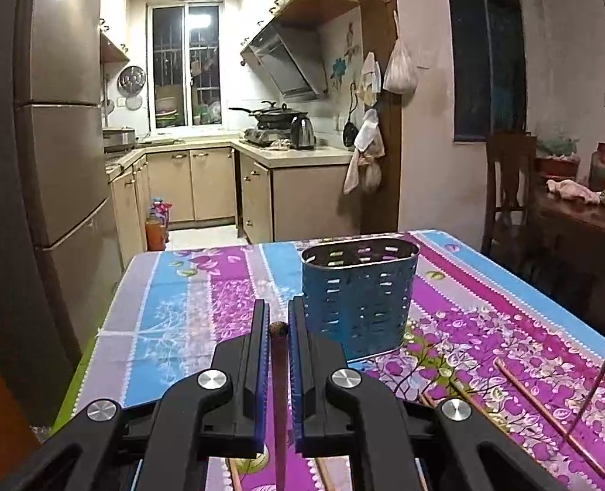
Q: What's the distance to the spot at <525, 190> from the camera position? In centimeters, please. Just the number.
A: 192
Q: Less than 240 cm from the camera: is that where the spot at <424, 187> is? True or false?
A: True.
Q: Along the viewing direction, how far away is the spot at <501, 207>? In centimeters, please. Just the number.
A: 193
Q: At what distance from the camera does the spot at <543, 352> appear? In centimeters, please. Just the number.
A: 42
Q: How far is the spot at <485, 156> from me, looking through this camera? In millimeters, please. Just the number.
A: 1864
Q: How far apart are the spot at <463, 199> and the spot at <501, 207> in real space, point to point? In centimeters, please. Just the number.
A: 30
